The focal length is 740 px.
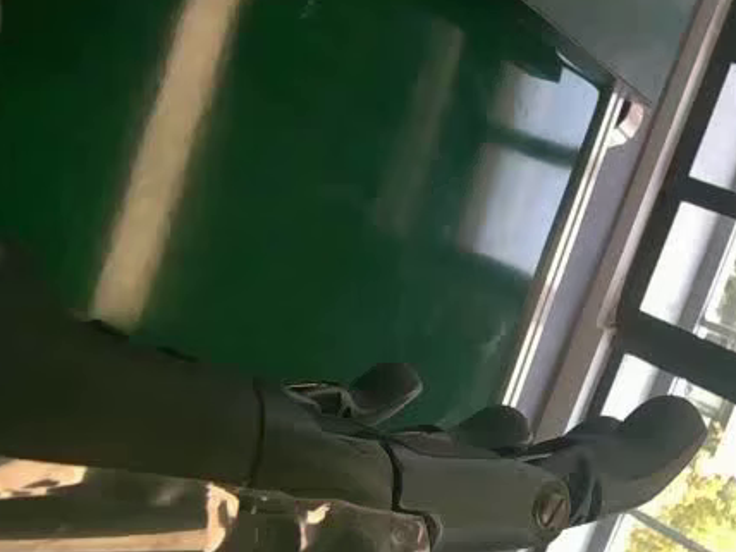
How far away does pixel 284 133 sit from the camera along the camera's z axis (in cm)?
40.2

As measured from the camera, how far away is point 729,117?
242.7 centimetres

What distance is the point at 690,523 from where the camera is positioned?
247.7cm

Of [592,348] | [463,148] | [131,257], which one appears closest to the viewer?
[131,257]

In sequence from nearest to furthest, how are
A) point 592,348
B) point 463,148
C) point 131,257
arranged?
1. point 131,257
2. point 463,148
3. point 592,348

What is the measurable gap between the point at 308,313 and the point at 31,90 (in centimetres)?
21.8

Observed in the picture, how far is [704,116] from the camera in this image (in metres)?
2.346

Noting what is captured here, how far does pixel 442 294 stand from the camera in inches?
23.08

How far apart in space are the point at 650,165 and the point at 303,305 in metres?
1.987

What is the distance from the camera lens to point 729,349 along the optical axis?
2.451 metres

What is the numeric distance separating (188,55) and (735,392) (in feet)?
8.048

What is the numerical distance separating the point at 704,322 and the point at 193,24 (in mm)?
2554

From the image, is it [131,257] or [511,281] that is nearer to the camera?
[131,257]

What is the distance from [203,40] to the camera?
1.128 ft

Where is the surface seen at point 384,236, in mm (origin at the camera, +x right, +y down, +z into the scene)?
(13, -27, 502)

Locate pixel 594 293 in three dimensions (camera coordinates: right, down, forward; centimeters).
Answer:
(70.3, 5.5, 222.9)

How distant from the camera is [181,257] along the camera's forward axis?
0.385 meters

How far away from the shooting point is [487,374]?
2.293 ft

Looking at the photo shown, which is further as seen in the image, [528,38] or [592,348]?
[592,348]

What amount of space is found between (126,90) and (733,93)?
8.421ft

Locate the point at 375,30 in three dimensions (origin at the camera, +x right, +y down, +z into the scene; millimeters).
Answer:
(5, -140, 419)

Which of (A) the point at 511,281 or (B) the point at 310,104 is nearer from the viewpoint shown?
(B) the point at 310,104

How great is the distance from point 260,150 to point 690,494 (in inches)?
100.34
